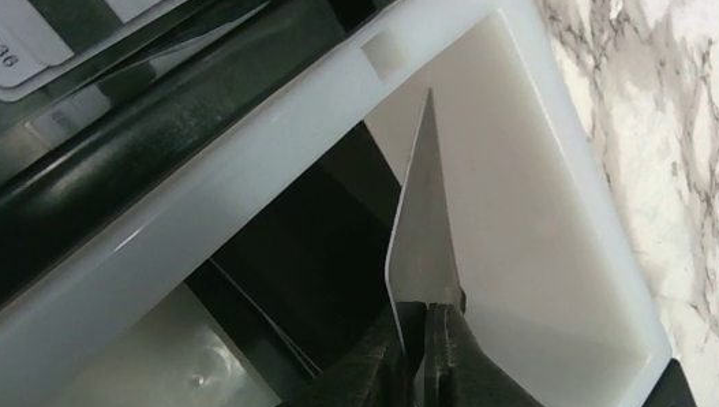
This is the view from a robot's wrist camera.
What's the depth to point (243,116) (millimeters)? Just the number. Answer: 87
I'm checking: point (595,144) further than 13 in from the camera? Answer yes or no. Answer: No
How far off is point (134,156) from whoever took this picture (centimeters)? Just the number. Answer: 7.9
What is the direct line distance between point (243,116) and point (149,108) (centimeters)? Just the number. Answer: 1.2
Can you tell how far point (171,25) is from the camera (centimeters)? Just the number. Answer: 14.8
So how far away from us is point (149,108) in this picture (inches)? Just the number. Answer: 3.1
